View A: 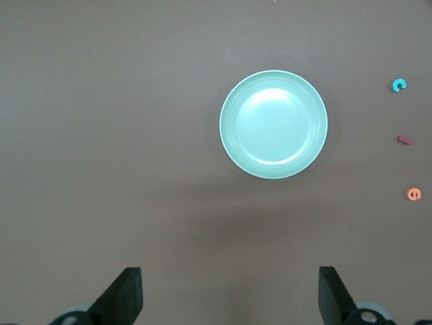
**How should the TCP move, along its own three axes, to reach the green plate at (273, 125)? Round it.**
right: 0.05 m; up: 0.09 m; forward: 0.41 m

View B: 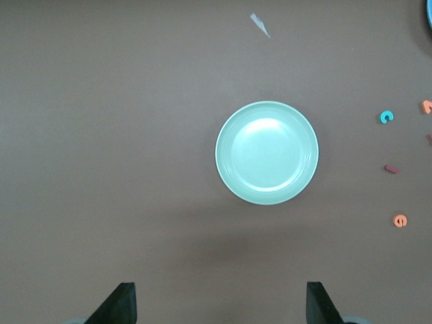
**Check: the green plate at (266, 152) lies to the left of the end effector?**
no

